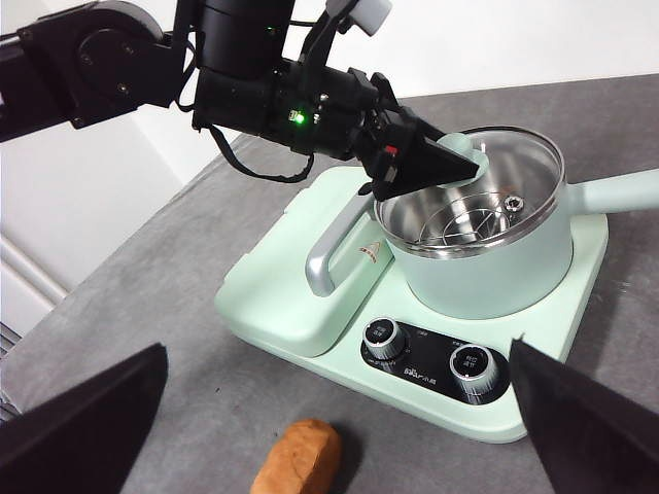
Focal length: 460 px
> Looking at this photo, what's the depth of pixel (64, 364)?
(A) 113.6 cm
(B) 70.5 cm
B
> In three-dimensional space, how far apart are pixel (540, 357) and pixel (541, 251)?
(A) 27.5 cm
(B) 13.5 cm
A
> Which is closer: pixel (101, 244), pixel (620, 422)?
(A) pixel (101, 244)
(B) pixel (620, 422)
B
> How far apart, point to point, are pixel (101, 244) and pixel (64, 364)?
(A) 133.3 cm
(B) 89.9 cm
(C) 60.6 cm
B
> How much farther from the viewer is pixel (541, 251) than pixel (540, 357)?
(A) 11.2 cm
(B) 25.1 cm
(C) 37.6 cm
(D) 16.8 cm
B
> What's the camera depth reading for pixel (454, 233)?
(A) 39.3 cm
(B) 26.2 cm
A
